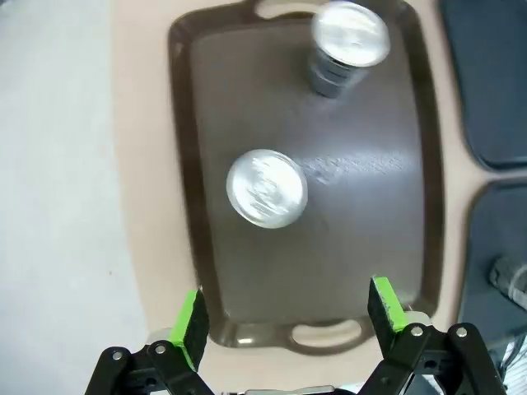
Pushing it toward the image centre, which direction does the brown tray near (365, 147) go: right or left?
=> left
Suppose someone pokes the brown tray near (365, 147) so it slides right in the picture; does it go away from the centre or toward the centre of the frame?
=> away from the centre
